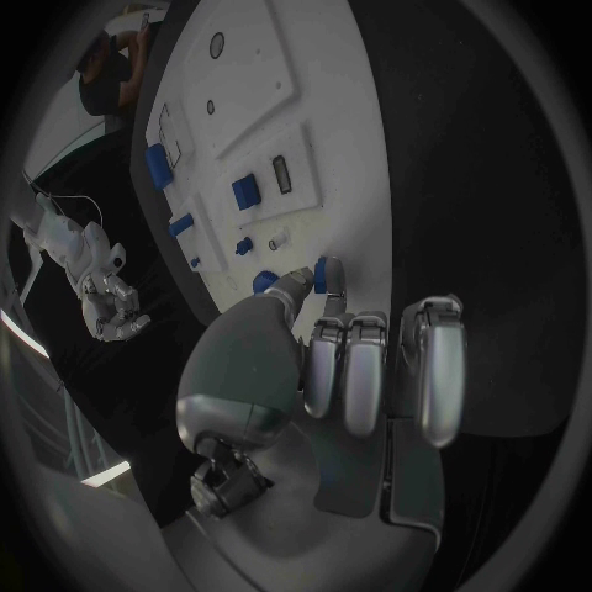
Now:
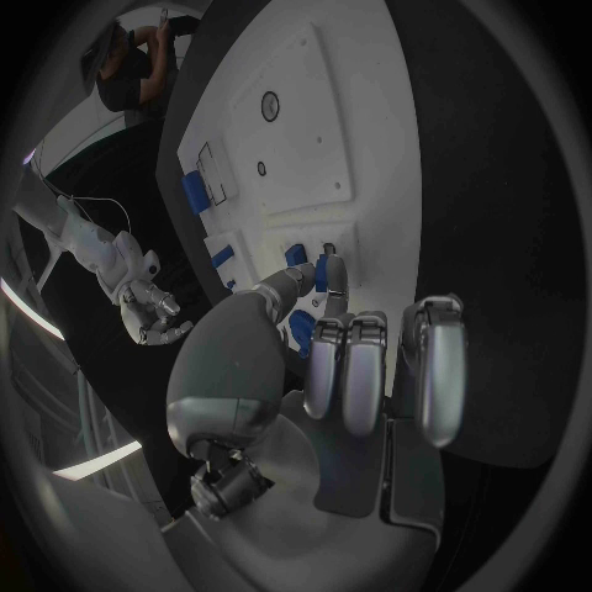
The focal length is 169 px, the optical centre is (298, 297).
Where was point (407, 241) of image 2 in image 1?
[366, 122]
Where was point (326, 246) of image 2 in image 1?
[274, 161]
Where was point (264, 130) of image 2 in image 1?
[212, 69]
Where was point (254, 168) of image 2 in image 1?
[204, 109]
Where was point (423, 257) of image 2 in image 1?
[390, 141]
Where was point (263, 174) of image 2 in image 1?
[211, 112]
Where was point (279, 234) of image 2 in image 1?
[230, 174]
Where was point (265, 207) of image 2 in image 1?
[216, 148]
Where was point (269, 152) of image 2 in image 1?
[217, 88]
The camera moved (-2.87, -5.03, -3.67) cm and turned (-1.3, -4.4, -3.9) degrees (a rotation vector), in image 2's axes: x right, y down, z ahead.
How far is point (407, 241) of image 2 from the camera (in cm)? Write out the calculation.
Same point in image 1: (366, 122)
Lens distortion: too large to triangulate
Depth by eye: about 10.8 cm
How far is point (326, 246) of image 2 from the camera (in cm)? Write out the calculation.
Same point in image 1: (274, 161)
Lens distortion: too large to triangulate
Depth by eye: about 14.9 cm
